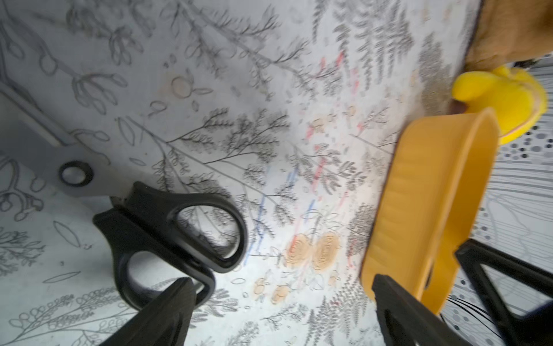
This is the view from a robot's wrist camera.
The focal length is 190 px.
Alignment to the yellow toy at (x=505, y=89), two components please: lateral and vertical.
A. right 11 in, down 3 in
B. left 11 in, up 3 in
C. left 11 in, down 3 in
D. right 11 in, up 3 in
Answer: D
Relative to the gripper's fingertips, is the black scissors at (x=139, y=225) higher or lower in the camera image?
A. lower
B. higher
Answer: B
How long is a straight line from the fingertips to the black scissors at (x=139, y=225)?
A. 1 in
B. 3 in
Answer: B
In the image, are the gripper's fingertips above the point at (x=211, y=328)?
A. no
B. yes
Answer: B
